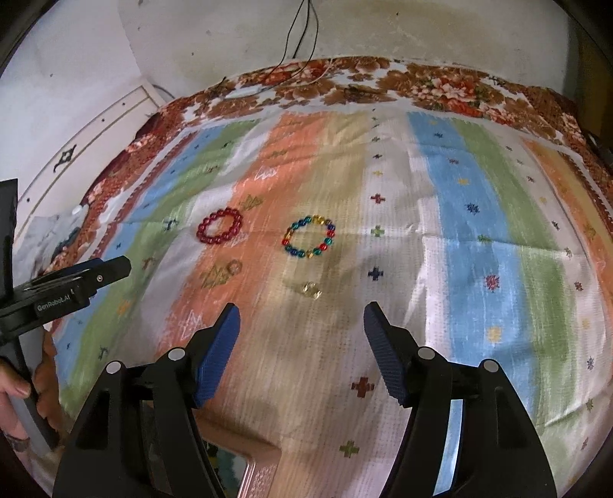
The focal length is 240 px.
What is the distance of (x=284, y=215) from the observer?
0.321 metres

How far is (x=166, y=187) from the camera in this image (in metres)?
0.446

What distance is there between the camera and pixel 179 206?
0.385 meters

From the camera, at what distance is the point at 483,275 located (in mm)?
208

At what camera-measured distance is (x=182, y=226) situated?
349 mm

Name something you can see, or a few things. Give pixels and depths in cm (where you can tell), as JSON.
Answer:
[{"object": "tin", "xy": [248, 464]}, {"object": "bedspread", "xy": [478, 245], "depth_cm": 23.0}]

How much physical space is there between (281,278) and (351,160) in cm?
23.8

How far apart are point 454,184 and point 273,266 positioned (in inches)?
11.28

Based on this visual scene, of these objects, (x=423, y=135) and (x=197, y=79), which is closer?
(x=423, y=135)

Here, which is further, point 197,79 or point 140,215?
point 197,79

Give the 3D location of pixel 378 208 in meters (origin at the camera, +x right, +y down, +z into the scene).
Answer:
(0.094, -0.055, 0.291)

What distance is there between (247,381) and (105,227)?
532 mm

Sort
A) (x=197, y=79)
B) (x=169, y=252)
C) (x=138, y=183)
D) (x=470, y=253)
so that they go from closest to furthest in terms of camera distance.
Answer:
1. (x=470, y=253)
2. (x=169, y=252)
3. (x=138, y=183)
4. (x=197, y=79)

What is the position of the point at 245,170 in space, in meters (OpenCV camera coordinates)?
(-0.111, -0.150, 0.410)

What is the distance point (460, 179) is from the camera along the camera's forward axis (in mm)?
299

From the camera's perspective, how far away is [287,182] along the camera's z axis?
0.365 metres

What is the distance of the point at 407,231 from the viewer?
10.27 inches

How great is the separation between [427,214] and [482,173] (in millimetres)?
174
